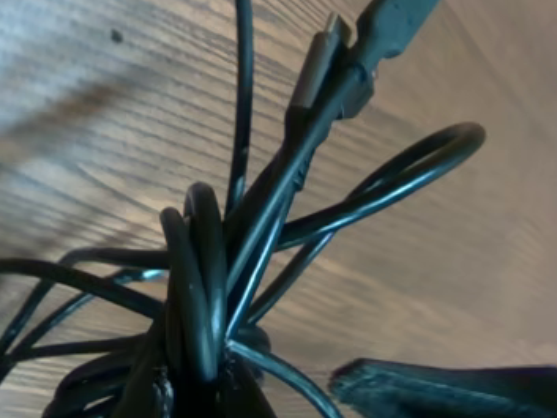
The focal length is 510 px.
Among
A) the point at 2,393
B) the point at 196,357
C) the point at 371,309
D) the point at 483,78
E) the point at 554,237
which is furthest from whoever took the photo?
the point at 554,237

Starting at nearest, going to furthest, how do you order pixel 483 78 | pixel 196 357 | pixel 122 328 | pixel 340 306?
pixel 196 357, pixel 122 328, pixel 340 306, pixel 483 78

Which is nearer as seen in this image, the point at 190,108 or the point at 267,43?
the point at 190,108

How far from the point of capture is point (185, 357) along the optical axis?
3.13 inches

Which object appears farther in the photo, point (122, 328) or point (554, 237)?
point (554, 237)

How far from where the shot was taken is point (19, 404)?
22.2cm

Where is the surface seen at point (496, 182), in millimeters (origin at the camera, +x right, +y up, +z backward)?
(198, 25, -505)

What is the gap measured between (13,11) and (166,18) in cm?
7.4

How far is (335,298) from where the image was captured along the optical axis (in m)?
0.37

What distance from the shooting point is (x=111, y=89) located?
22.9 cm

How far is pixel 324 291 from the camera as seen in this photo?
35.8 centimetres

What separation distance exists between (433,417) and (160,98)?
0.586ft

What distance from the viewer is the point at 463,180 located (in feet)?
1.52

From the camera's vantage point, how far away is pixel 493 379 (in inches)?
6.96

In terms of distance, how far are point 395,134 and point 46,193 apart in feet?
0.84

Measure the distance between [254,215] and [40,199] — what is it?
154mm

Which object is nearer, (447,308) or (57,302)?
(57,302)

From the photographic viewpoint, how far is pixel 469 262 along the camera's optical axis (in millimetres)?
493

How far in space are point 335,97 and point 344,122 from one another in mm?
244

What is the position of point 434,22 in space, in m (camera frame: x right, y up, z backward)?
(0.115, 0.140, -0.400)

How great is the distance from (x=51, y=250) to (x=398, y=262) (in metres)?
0.27

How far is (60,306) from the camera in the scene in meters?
0.23

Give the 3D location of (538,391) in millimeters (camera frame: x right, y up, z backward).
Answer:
(83, -59, -179)
